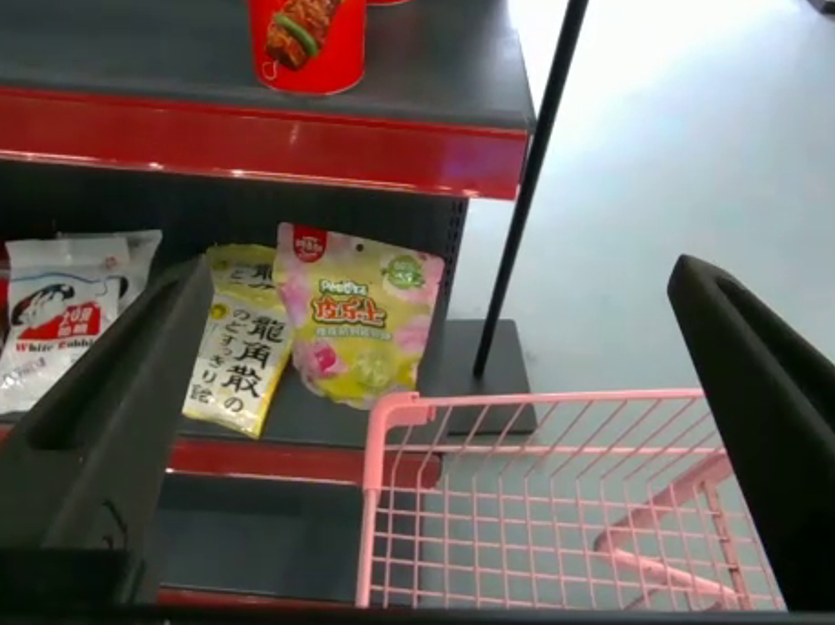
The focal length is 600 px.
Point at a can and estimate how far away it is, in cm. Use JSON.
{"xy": [307, 2], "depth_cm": 30.1}
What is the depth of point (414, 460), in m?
0.652
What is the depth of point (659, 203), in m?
1.893
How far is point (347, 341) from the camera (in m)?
0.627
